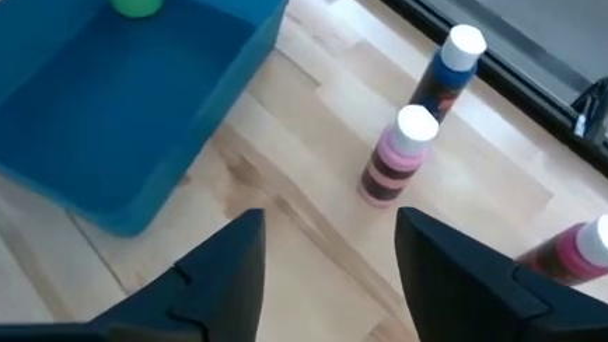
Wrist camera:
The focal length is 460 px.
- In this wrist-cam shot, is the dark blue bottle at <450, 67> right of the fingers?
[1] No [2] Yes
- 2
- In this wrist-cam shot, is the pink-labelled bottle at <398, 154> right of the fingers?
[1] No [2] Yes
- 2
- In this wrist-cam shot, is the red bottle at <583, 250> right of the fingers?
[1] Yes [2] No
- 1
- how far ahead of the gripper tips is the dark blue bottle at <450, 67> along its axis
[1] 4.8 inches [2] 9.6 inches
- 2
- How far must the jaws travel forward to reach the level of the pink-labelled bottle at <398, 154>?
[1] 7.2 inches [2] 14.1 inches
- 1
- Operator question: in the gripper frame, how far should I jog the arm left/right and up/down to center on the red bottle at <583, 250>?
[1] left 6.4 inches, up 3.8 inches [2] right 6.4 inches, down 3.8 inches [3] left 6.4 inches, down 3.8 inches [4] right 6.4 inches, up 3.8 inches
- 2
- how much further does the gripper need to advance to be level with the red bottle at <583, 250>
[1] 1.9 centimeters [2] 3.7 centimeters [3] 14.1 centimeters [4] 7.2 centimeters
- 3
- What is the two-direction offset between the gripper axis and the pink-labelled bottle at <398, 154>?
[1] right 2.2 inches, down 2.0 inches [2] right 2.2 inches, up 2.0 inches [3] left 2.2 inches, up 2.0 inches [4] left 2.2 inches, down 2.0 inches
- 1
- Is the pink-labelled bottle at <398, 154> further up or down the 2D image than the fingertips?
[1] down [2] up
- 2
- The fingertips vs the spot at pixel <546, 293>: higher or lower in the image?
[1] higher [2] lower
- 1
